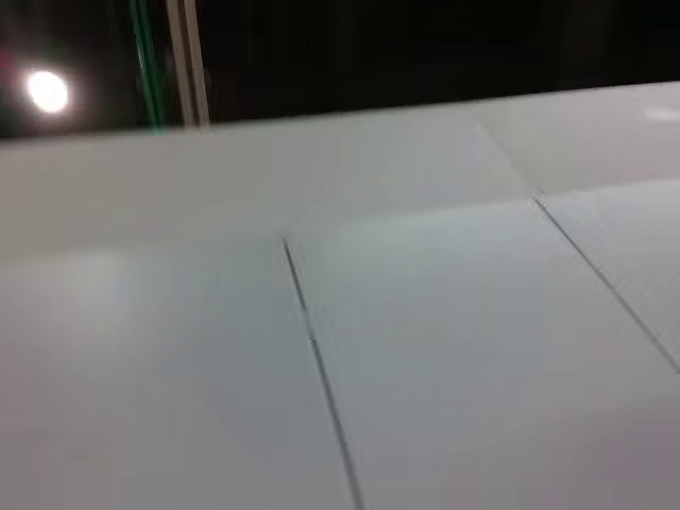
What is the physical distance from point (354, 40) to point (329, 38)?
0.375ft

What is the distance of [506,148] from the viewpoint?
3.832 ft

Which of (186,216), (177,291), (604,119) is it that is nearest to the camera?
(177,291)

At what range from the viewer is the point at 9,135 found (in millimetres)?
2852

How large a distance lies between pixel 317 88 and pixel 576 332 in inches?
94.05

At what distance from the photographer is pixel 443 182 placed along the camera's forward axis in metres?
1.07

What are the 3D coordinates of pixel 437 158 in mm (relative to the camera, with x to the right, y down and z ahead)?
(158, -171, 1128)

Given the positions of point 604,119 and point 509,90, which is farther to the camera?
point 509,90

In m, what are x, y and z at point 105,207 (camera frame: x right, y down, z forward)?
(-0.363, -0.073, 0.975)

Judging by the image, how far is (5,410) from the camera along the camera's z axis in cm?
66.8

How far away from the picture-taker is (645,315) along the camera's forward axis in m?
0.81

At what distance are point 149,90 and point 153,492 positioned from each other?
245.5 centimetres

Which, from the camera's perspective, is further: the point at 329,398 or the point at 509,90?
the point at 509,90

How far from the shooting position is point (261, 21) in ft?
9.64

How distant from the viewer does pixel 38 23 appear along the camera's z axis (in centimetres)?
273.6

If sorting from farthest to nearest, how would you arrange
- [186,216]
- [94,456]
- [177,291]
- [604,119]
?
[604,119] → [186,216] → [177,291] → [94,456]

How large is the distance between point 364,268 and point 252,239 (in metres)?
0.17

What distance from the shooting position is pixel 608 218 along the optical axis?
98.9 cm

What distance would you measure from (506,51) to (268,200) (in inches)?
95.91

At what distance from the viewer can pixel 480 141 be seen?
3.886 feet

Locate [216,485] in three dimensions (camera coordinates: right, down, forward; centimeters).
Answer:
(-12.3, 21.5, 60.9)

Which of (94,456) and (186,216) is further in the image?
(186,216)

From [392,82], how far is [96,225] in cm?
227.8
